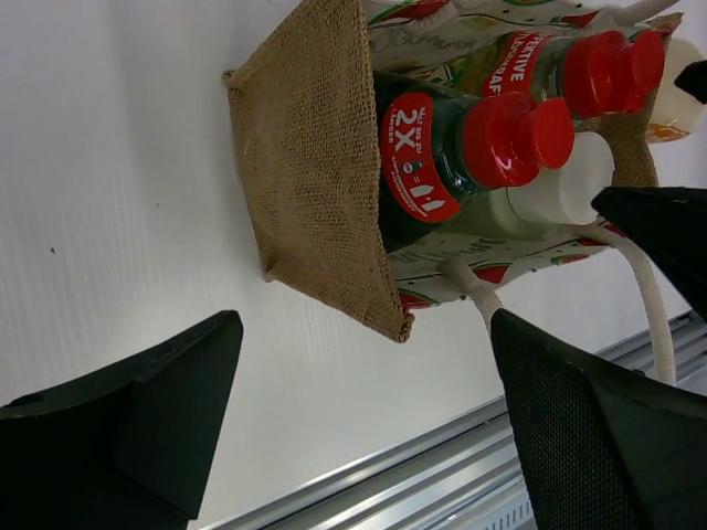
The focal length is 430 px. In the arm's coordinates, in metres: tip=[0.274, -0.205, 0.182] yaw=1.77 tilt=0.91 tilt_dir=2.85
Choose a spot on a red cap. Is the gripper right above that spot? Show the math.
Red cap: at (514, 135)
Going straight down, the gripper lands at: (238, 273)
Gap right in the picture ~ 0.035 m
Gap up in the picture ~ 0.060 m
Picture right, in the arm's axes = (cos(yaw), sin(yaw)) = (cos(1.77), sin(1.77)) = (-0.198, 0.980)
Picture up, in the arm's axes = (-sin(yaw), cos(yaw)) = (-0.980, -0.198)
Move = gap right * picture right + gap up * picture up = 0.035 * (-0.198, 0.980) + 0.060 * (-0.980, -0.198) = (-0.066, 0.022) m
New position = tip + move = (0.274, -0.205) + (-0.066, 0.022) = (0.208, -0.183) m
Distance to move = sqrt((-0.066)**2 + 0.022**2) = 0.070 m
Lined up (within 0.02 m)? 0.070 >= 0.02, so no
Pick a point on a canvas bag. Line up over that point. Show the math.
Canvas bag: at (301, 96)
Going straight down, the gripper lands at: (238, 273)
Gap right in the picture ~ 0.004 m
Gap up in the picture ~ 0.091 m
Picture right, in the arm's axes = (cos(yaw), sin(yaw)) = (cos(1.77), sin(1.77)) = (-0.198, 0.980)
Picture up, in the arm's axes = (-sin(yaw), cos(yaw)) = (-0.980, -0.198)
Move = gap right * picture right + gap up * picture up = 0.004 * (-0.198, 0.980) + 0.091 * (-0.980, -0.198) = (-0.090, -0.014) m
New position = tip + move = (0.274, -0.205) + (-0.090, -0.014) = (0.184, -0.219) m
Distance to move = sqrt((-0.090)**2 + (-0.014)**2) = 0.091 m
Lined up before the move (within 0.02 m)? 0.091 >= 0.02, so no
